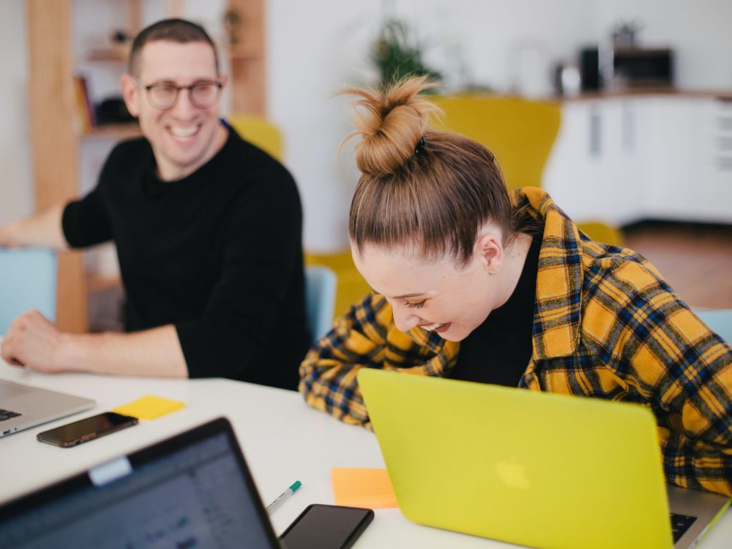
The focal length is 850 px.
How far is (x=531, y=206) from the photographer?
129 cm

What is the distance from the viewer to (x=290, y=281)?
1902 mm

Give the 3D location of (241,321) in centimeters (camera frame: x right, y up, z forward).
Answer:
(-25, -9, 172)

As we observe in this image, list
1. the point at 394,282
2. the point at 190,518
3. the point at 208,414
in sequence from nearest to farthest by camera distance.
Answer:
the point at 190,518
the point at 394,282
the point at 208,414

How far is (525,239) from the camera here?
1.27 m

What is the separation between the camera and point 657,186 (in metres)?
6.70

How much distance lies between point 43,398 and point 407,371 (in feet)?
2.08

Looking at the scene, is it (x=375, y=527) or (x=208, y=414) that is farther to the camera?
(x=208, y=414)

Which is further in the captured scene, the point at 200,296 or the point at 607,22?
the point at 607,22

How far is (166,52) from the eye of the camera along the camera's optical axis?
6.21ft

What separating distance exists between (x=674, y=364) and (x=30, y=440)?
0.95 meters

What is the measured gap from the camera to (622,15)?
707 centimetres

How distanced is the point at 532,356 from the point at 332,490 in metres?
0.35

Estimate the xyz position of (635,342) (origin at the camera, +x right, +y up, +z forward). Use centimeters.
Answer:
(35, -9, 112)

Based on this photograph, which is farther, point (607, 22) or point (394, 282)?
point (607, 22)

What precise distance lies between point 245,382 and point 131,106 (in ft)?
2.32

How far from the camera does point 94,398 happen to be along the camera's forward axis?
1.51 metres

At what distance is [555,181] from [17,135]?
3.48m

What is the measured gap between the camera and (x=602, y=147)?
6176mm

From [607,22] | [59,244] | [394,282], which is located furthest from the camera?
[607,22]

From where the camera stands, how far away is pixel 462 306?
3.88 ft

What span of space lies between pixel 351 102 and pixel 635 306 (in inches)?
18.7

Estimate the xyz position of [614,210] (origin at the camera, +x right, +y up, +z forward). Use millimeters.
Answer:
(1877, 484, 6449)
